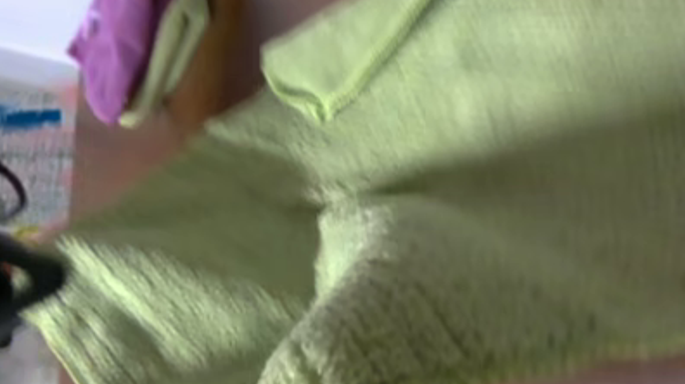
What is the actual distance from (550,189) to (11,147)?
117.3cm

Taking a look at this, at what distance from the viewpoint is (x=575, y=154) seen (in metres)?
0.193

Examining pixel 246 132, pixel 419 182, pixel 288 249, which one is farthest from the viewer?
pixel 246 132

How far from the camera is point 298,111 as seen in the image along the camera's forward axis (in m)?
0.307

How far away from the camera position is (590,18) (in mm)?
196

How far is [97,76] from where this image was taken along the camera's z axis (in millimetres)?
529

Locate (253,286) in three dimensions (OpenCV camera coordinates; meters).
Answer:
(-0.042, 0.045, 0.262)

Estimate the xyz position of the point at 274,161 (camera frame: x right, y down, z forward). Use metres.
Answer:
(-0.038, -0.016, 0.309)

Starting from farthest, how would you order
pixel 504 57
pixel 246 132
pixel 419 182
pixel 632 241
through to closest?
pixel 246 132 > pixel 419 182 > pixel 504 57 > pixel 632 241

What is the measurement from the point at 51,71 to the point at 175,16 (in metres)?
0.835

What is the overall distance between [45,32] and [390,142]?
38.60 inches

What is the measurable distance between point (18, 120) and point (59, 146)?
0.302ft

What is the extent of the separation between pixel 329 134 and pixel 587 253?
0.501 ft

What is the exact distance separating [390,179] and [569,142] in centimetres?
9.0

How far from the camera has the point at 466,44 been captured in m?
0.235

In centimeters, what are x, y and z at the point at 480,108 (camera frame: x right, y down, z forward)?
(5.4, -3.3, 22.8)

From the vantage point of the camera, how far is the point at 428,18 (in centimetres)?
25.3

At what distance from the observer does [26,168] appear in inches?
43.64

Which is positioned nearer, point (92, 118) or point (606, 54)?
point (606, 54)

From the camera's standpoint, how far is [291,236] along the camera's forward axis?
0.285 metres

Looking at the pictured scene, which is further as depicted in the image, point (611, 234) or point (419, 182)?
point (419, 182)

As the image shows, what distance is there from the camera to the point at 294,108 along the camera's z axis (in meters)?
0.309

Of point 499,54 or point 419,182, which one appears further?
point 419,182
